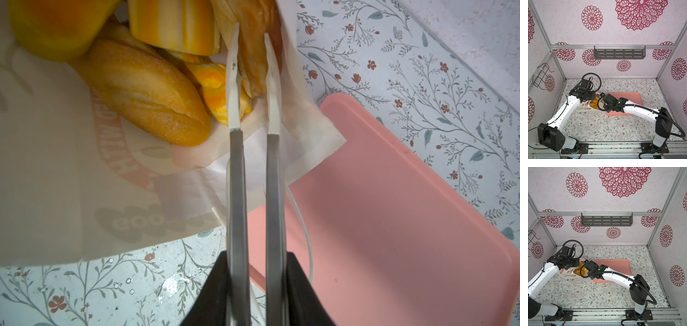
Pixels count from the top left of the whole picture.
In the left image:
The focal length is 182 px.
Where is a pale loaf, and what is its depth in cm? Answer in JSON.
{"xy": [146, 93], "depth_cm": 14.9}
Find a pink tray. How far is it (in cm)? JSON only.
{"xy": [394, 211], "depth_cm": 26.3}
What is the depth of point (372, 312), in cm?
23.6
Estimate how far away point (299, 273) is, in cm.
6.9
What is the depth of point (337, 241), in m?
0.244
